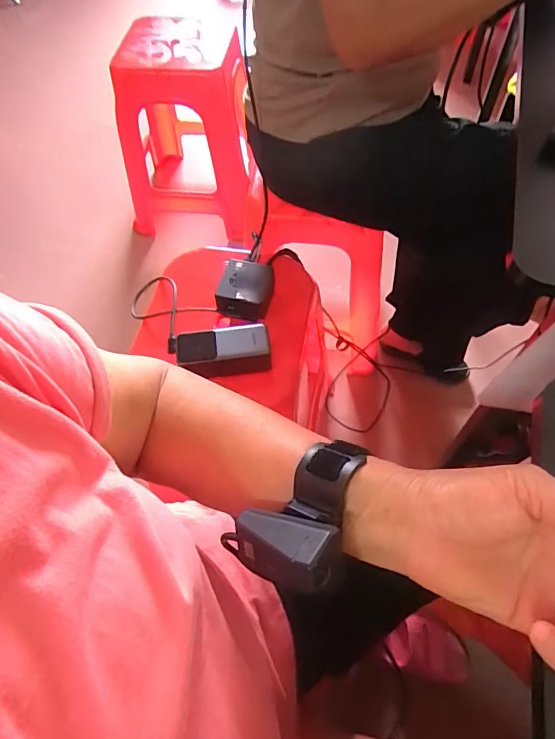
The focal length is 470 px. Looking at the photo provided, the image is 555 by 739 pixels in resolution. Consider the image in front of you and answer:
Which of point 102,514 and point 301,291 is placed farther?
point 301,291

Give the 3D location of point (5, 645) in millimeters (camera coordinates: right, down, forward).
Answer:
(-99, 100, 170)

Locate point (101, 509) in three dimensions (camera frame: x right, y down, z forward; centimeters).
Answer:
(-8.7, 6.9, 23.1)

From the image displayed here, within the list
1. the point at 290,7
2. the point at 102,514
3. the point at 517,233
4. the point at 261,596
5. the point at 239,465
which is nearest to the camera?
the point at 102,514

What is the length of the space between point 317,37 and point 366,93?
104mm

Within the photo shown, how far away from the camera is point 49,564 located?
0.193 m

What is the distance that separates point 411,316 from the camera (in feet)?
3.498

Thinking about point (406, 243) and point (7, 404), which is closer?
point (7, 404)

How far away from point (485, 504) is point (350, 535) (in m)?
0.080

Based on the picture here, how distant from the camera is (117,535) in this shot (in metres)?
0.231

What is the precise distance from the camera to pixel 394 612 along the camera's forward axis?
0.627 m

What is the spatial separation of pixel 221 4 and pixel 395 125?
195.0 centimetres

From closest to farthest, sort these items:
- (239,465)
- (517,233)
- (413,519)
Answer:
(413,519), (239,465), (517,233)

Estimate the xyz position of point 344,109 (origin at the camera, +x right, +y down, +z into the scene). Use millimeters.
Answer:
(101, -393, 710)

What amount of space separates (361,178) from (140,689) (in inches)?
30.19

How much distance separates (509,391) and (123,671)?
45.3 centimetres

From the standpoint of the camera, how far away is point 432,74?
806 mm

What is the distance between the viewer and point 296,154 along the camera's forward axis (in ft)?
2.494

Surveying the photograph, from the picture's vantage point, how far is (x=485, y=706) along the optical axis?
2.713ft

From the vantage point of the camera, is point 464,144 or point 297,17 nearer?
point 297,17

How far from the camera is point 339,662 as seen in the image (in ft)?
2.247

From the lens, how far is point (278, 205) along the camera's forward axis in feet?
2.789

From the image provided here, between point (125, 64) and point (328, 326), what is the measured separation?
0.769m
